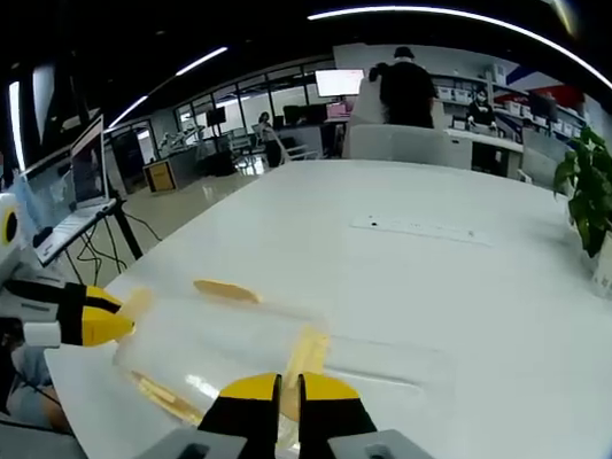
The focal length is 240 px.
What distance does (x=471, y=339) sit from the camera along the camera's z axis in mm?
213

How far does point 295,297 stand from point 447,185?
636 mm

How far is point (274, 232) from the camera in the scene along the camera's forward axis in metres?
0.502

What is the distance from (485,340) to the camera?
8.09 inches

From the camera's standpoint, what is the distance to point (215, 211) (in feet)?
2.227

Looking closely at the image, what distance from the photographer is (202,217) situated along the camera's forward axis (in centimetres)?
65.7

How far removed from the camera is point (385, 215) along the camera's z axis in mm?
516

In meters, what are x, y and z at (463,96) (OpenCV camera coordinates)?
(2.728, -2.353, 3.037)

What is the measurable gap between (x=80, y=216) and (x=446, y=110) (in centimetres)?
471.4

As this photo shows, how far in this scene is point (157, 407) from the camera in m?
0.171

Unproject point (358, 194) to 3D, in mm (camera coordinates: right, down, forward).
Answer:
(144, -96, 642)

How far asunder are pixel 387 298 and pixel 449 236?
0.219 metres

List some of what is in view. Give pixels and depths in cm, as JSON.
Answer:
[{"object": "yellow latch", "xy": [306, 355], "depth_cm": 12.3}]

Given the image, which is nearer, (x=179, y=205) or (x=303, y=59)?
(x=179, y=205)

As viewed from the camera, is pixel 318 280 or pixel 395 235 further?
pixel 395 235

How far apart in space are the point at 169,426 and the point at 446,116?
15.527 feet

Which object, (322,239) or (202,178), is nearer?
(322,239)

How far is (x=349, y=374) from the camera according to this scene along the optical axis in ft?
0.681
